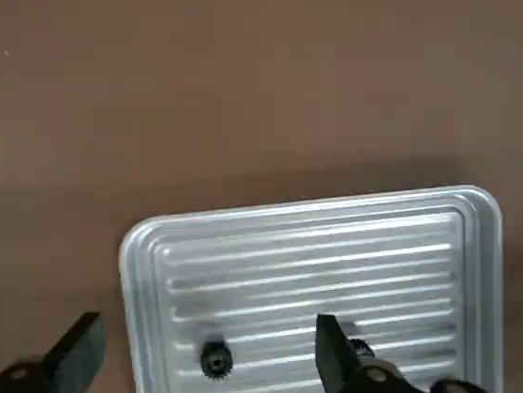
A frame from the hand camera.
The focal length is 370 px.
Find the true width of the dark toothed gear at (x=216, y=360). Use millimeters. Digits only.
22
